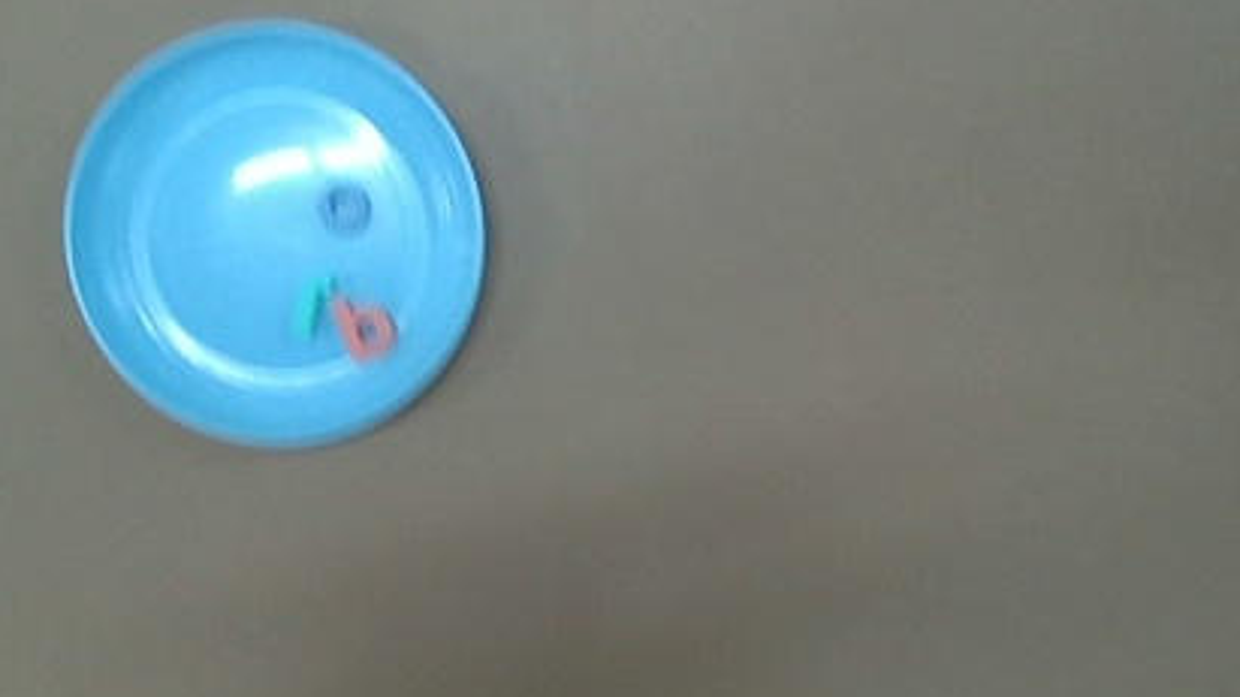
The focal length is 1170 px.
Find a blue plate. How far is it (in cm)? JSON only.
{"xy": [273, 191], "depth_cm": 56.8}
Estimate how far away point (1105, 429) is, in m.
0.593
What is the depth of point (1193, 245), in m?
0.587
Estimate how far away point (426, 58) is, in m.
0.570
